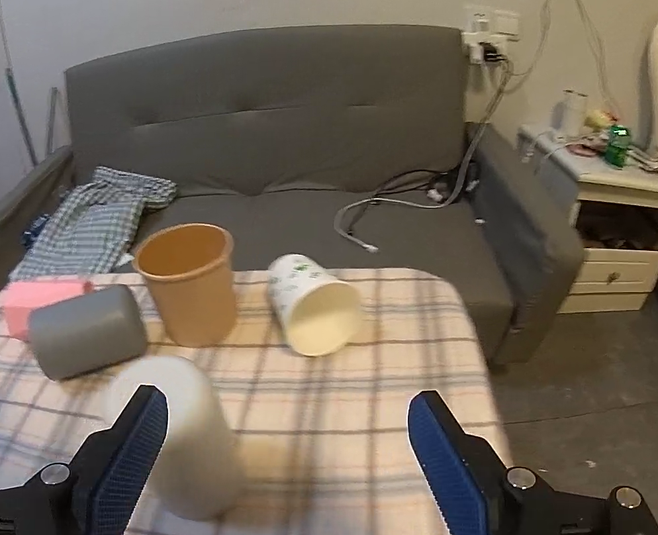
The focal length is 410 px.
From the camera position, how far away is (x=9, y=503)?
0.05 meters

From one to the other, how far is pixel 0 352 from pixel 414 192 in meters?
0.99

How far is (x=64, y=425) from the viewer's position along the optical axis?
28.1 centimetres

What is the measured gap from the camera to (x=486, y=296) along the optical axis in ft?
2.47

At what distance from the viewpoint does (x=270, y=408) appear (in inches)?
12.22

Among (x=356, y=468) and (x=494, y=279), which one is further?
(x=494, y=279)

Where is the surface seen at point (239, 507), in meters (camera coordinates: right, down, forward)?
(-0.058, 0.163, 0.239)

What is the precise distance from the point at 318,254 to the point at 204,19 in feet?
2.53

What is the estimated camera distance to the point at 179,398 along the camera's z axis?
19.6 centimetres

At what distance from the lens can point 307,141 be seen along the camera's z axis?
1.05m

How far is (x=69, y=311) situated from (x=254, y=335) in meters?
0.18

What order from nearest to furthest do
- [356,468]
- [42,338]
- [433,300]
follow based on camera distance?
1. [356,468]
2. [42,338]
3. [433,300]

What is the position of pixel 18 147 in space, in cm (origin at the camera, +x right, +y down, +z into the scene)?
(-116.9, -47.9, 117.8)

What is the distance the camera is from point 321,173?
1.09 meters

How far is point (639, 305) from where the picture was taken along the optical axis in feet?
3.58

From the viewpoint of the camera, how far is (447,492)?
0.08 meters

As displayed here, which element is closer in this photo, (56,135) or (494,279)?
(494,279)

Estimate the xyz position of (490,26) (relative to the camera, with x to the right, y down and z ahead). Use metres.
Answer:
(0.485, -0.698, 0.972)

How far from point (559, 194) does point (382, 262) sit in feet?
1.85

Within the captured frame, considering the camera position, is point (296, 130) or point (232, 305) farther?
point (296, 130)

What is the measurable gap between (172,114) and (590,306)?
137.9cm

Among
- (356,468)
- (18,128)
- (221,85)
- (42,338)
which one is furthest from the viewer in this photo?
(18,128)

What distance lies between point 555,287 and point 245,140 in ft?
2.75
